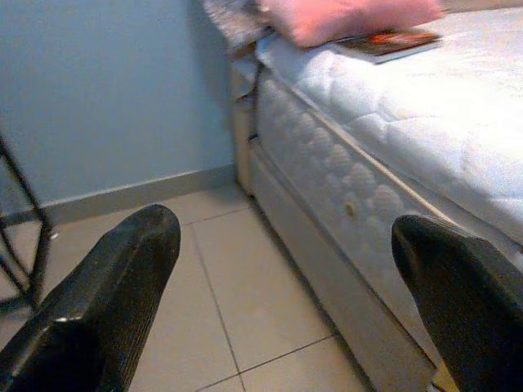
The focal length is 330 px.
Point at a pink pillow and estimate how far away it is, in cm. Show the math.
Location: (311, 22)
Edges: (270, 23), (422, 23)
Size in the image = 422 - 270 = 152 px
Physical size: about 35.6 cm
Distance from the camera = focal length * physical size / size in the image = 330 * 35.6 / 152 = 77.3 cm
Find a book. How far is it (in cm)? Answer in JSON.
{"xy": [387, 45], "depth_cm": 70.7}
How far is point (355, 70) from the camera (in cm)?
64.0
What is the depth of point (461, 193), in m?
0.40
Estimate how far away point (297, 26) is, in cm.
70.8
